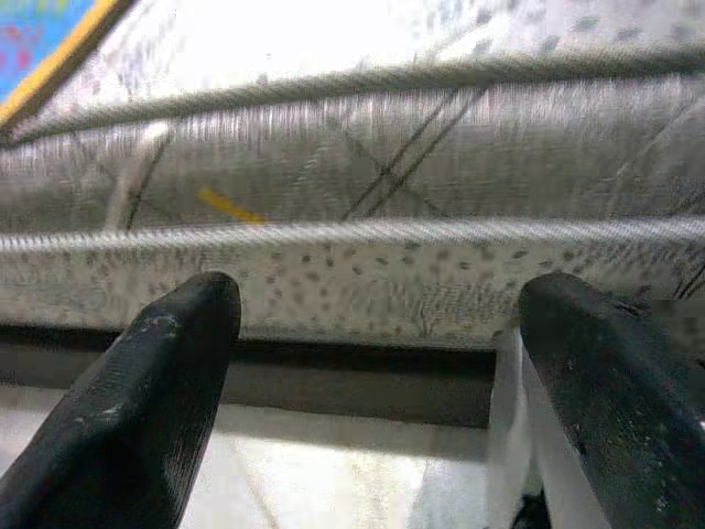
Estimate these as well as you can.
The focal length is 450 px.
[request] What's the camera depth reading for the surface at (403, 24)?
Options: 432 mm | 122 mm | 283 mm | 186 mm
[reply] 186 mm
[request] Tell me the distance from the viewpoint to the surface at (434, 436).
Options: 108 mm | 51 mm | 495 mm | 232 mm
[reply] 495 mm
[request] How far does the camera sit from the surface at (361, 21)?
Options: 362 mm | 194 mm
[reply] 194 mm
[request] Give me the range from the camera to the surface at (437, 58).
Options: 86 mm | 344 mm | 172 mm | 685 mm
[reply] 172 mm
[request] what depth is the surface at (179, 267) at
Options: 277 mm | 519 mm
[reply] 277 mm
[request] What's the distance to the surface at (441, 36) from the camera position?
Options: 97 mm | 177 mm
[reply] 177 mm
